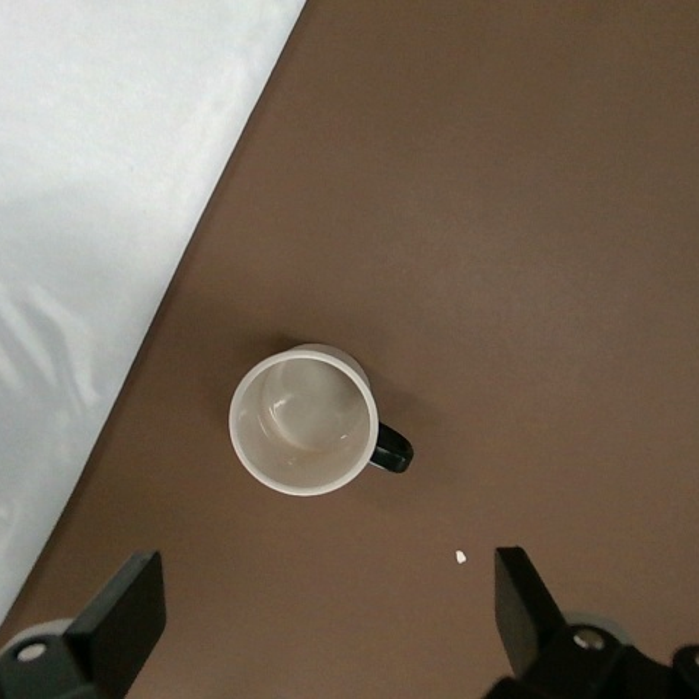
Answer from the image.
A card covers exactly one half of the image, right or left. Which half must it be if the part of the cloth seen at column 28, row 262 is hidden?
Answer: left
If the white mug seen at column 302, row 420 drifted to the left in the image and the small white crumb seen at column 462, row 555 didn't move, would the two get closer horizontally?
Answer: no
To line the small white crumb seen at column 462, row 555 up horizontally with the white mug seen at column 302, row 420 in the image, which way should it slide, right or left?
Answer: left
